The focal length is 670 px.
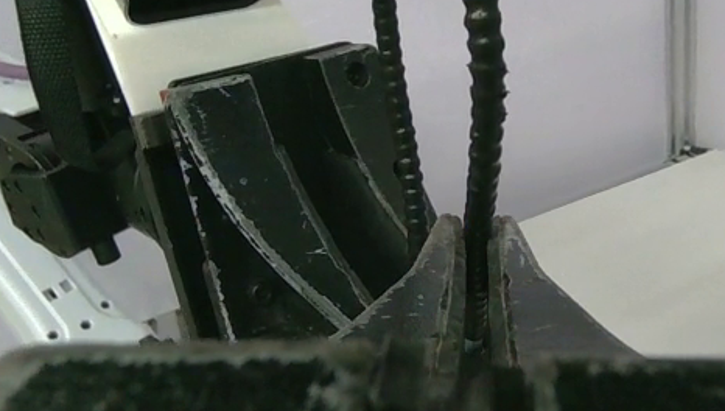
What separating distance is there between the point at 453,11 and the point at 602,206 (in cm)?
31.1

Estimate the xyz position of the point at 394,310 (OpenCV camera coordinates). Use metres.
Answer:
(0.005, 0.014, 0.094)

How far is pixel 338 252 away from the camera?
0.18 meters

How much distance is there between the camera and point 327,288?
0.17 meters

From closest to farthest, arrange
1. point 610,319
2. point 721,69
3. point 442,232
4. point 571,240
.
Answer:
point 442,232, point 610,319, point 571,240, point 721,69

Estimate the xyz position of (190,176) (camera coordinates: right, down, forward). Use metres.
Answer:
(-0.043, -0.008, 0.184)

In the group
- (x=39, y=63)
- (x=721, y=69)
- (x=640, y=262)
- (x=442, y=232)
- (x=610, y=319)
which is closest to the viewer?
(x=442, y=232)

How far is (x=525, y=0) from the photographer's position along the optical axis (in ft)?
2.69

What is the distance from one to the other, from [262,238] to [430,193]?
713 millimetres

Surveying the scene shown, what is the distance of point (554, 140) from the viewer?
91.4cm

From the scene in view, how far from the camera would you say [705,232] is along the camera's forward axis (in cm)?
72.7

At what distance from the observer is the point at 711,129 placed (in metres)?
0.92

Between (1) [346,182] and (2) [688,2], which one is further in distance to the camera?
(2) [688,2]

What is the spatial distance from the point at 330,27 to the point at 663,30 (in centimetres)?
49.7

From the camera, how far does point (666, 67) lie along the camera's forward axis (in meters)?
0.93

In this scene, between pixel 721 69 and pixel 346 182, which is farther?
pixel 721 69

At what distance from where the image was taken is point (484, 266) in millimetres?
117

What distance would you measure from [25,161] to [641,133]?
0.87 meters

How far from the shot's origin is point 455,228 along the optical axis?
0.13 metres

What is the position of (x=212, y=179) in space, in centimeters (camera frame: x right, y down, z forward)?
(-3.7, -0.7, 17.7)

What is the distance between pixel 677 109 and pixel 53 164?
89.7 centimetres

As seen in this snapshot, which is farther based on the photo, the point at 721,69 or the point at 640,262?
the point at 721,69

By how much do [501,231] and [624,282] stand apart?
2.001 ft
